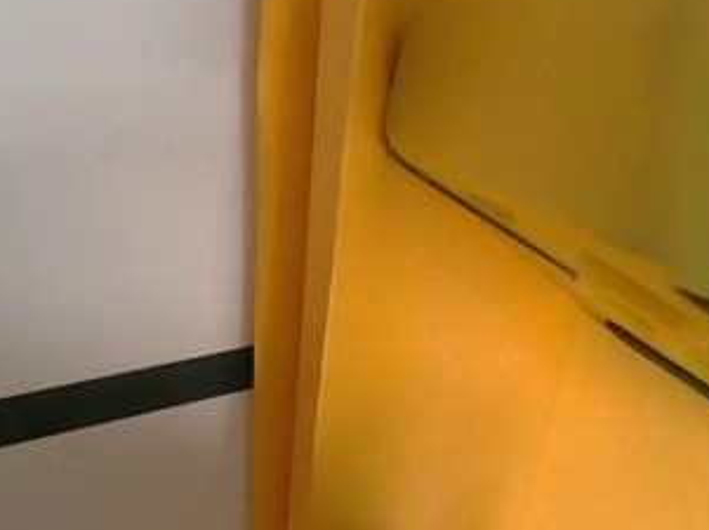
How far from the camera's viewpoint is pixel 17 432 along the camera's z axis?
7.9cm

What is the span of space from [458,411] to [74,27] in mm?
51

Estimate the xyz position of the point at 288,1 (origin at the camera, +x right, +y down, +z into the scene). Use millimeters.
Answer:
(-6, -25, 90)

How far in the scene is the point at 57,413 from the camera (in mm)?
80

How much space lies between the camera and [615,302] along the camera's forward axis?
81mm

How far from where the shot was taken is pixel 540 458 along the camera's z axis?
0.101 metres

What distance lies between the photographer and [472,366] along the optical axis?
0.094m

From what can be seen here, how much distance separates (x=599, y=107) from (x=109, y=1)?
4.5 cm

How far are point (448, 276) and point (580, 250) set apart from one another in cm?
2.4

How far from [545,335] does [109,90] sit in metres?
0.050

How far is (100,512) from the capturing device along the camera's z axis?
0.081m

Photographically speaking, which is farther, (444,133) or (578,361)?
(578,361)

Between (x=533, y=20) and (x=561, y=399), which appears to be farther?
(x=561, y=399)

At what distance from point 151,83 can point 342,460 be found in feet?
0.128

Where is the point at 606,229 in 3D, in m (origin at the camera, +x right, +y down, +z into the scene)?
(0.017, -0.002, 0.061)

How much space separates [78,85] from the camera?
82 millimetres

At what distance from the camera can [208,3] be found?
0.290ft

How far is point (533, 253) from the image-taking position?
0.087 metres

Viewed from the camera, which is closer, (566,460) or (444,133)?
(444,133)

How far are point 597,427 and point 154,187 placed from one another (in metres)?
0.056

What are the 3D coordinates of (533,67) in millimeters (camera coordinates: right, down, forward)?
(14, -15, 71)
